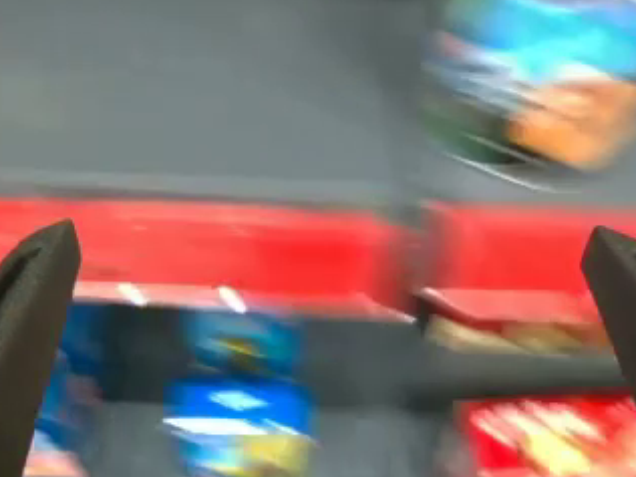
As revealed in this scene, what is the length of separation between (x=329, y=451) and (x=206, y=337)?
158 mm

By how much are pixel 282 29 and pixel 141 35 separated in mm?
66

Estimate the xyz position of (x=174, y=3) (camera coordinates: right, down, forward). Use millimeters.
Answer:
(-70, -115, 322)

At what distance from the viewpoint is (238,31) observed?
309mm

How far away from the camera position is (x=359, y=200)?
24.7cm

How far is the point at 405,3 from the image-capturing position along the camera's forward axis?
326 millimetres

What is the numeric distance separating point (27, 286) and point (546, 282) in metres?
0.20

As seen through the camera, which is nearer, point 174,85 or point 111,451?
point 174,85

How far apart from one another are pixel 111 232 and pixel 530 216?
0.16 metres

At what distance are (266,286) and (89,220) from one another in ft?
0.24

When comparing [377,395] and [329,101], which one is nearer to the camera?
[329,101]

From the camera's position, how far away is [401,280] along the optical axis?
260 mm

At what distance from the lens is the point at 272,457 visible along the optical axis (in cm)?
53.4

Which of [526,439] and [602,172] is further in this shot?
[526,439]

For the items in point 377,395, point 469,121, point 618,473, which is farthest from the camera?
point 377,395

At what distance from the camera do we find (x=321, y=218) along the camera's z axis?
0.815 feet

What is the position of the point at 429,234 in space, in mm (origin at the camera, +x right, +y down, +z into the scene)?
(41, -1, 249)

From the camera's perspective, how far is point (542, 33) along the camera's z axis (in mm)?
208

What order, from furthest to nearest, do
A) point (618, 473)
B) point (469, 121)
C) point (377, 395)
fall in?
point (377, 395), point (618, 473), point (469, 121)

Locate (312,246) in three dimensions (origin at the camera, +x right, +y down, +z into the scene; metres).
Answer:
(-0.002, 0.003, 0.252)

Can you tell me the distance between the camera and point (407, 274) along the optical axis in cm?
25.8

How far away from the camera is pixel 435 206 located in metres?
0.24

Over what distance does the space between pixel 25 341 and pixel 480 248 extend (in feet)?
0.61
